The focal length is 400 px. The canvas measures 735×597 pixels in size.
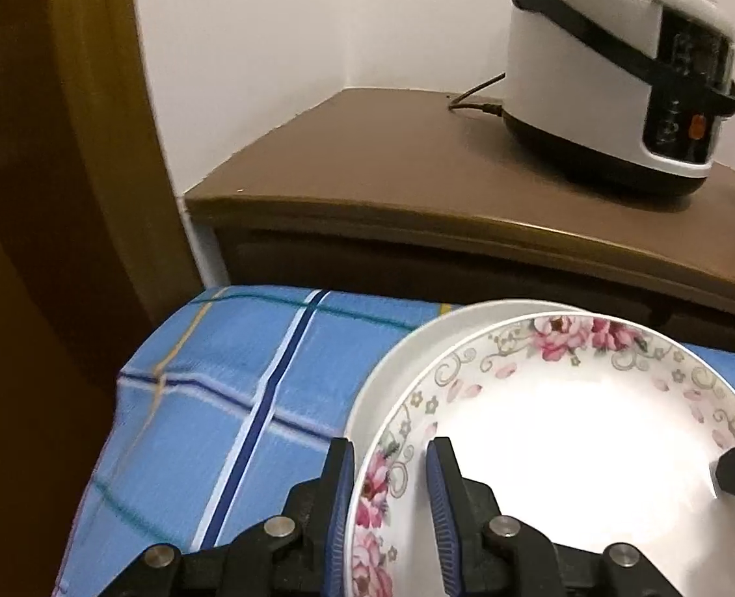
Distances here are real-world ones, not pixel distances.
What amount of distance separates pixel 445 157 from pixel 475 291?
12.3 cm

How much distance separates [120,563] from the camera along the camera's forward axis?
0.12m

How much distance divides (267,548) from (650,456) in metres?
0.15

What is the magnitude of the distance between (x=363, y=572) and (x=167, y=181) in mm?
270

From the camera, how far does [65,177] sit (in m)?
0.20

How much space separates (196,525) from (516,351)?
153 millimetres

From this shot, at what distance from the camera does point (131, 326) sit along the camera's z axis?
28.0 centimetres

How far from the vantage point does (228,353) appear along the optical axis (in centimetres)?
21.2

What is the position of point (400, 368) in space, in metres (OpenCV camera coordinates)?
(0.017, 0.035, 0.199)

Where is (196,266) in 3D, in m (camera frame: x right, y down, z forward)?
(-0.140, -0.029, 0.308)

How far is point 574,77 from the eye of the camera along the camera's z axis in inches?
9.11

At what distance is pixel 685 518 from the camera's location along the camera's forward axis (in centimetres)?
10.4

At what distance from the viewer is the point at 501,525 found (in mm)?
71

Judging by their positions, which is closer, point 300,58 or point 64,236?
point 64,236

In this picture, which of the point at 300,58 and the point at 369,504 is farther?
the point at 300,58

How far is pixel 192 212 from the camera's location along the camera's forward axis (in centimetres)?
29.3

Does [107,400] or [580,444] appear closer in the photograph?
[580,444]
